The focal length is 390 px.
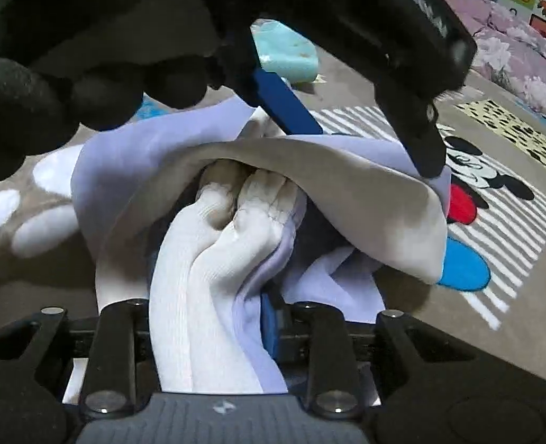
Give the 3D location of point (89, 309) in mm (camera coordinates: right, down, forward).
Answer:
(-94, 47, 187)

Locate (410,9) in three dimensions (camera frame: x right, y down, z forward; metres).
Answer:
(0.037, -0.053, 0.086)

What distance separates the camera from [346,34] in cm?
10.2

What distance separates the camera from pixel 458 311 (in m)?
0.251

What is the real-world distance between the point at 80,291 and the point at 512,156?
2.105 ft

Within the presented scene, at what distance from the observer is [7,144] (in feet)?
0.291

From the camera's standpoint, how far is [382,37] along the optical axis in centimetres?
9.7

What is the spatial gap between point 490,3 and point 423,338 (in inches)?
70.00

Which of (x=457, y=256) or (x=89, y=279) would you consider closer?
(x=89, y=279)

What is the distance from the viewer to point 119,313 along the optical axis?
0.091m

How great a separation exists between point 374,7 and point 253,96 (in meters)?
0.107

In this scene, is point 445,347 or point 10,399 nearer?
point 10,399

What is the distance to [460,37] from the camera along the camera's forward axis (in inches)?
3.67

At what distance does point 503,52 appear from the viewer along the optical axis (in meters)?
1.154

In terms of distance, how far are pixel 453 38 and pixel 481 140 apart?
571 millimetres

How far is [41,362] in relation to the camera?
2.43 inches

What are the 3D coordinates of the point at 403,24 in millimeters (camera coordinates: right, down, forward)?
(35, -50, 89)

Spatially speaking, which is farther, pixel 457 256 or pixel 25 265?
pixel 457 256

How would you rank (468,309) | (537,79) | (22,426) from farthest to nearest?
1. (537,79)
2. (468,309)
3. (22,426)

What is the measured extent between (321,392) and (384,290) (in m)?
0.200

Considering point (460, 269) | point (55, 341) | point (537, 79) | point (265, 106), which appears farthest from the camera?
point (537, 79)

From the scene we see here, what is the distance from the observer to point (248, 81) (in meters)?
0.182

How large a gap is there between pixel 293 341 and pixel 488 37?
1.563 meters
